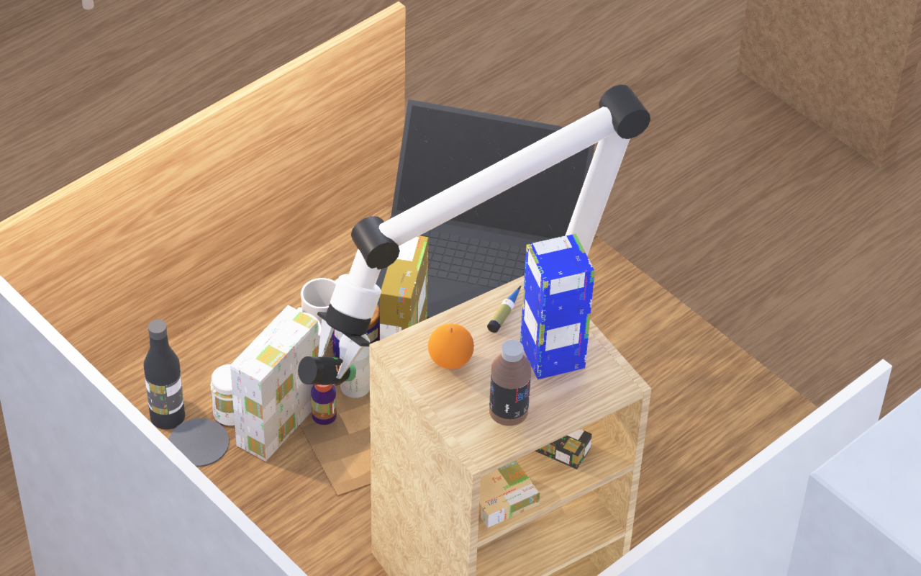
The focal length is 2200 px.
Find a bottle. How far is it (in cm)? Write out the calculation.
Location: (510, 385)
Edge pixels: (491, 381), (529, 384)
Size in pixels = √((529 - 491)² + (384 - 381)²) = 38 px
Actual size ≈ 5.4 cm
Distance = focal length · actual size / size in pixels = 2200 · 5.4 / 38 = 312.6 cm
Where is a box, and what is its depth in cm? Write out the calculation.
Location: (506, 494)
Edge pixels: (479, 504), (530, 481)
Size in pixels = √((530 - 479)² + (504 - 481)²) = 56 px
Actual size ≈ 8.4 cm
Distance = focal length · actual size / size in pixels = 2200 · 8.4 / 56 = 330.0 cm
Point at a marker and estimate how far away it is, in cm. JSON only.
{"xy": [503, 312], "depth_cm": 324.5}
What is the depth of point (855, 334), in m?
4.84
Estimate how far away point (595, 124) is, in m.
3.38
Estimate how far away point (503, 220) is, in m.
4.07
